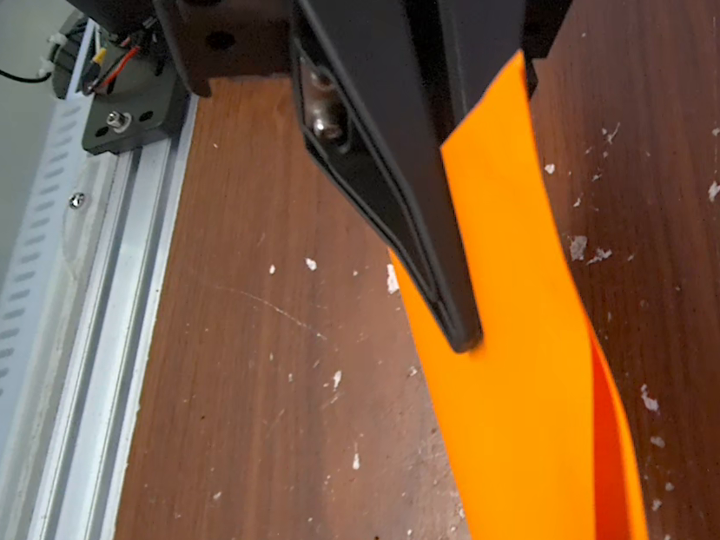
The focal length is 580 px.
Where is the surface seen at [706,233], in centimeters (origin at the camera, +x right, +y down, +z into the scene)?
(12.5, -1.3, 19.0)

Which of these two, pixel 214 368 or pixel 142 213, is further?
pixel 142 213

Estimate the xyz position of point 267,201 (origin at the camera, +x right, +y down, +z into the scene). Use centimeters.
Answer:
(-4.2, -3.3, 33.7)

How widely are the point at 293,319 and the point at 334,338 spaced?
27 millimetres

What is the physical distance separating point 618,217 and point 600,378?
14.9cm

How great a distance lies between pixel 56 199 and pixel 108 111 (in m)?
0.062

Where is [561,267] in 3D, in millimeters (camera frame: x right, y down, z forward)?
(33, 0, 94)

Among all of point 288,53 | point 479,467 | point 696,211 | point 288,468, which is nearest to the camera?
point 479,467

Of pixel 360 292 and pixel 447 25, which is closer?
pixel 447 25

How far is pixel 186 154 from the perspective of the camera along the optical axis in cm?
39.8

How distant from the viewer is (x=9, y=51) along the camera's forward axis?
22.66 inches

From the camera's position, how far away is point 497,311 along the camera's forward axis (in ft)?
0.383

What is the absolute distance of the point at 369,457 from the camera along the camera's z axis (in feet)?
0.811

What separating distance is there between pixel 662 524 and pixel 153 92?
374mm

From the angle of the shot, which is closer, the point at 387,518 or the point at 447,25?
the point at 447,25

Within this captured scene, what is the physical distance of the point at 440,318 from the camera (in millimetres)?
137

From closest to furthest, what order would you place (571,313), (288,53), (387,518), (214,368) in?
(571,313) < (288,53) < (387,518) < (214,368)

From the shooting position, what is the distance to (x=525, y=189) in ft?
0.335

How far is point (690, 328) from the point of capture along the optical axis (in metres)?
0.183

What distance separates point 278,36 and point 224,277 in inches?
7.71

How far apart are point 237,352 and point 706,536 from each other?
0.223 meters

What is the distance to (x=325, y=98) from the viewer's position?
156 millimetres

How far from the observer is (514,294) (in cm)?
10.9
